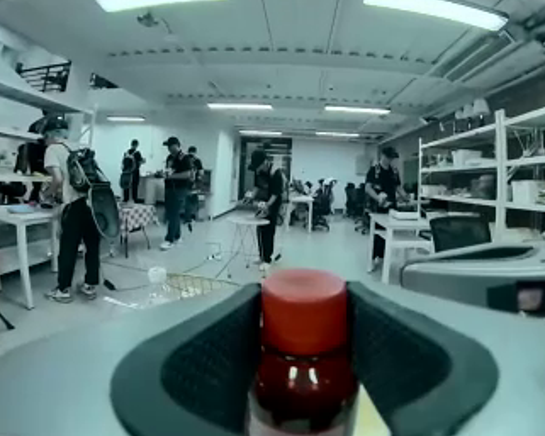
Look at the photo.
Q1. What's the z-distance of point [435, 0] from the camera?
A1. About 1.205 meters from the camera.

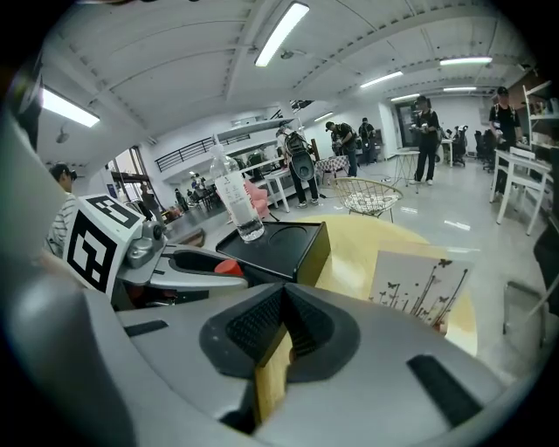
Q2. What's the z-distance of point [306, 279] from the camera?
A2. About 0.198 meters from the camera.

